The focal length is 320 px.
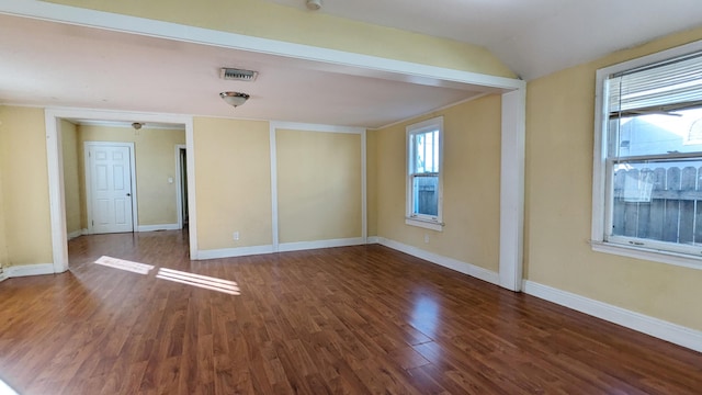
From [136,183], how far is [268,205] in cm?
422

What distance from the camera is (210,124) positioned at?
203 inches

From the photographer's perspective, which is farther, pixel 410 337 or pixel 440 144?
pixel 440 144

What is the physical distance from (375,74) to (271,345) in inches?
91.7

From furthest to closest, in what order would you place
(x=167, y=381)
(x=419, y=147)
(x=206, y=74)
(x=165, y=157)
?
(x=165, y=157)
(x=419, y=147)
(x=206, y=74)
(x=167, y=381)

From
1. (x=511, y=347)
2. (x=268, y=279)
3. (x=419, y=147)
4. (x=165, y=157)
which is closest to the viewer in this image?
(x=511, y=347)

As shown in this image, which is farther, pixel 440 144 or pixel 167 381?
pixel 440 144

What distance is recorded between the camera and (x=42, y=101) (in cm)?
405

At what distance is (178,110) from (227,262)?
7.77 ft

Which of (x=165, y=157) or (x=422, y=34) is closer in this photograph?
(x=422, y=34)

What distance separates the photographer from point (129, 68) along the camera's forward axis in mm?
2893

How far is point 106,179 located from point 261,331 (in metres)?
6.97

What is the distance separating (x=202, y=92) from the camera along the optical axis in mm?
3721

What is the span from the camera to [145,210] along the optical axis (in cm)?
779

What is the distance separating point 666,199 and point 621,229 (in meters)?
0.40

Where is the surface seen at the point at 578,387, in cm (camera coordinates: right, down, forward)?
(136, 114, 192)

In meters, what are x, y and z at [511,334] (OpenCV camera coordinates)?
(1.30, 1.10, 2.60)

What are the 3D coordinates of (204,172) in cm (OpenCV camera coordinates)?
(-235, -40, 517)

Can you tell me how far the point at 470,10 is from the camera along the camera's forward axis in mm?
2449

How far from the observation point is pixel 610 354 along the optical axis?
2.27 meters

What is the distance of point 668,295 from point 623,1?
217cm

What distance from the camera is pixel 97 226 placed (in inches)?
293

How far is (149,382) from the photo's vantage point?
6.57 ft
